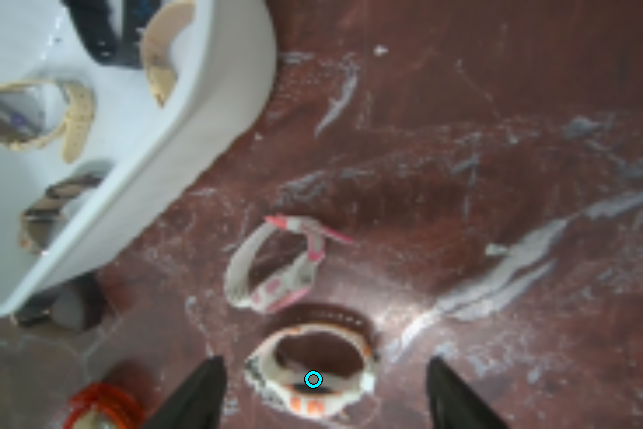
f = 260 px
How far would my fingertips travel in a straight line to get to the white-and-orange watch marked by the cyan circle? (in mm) About 58 mm.
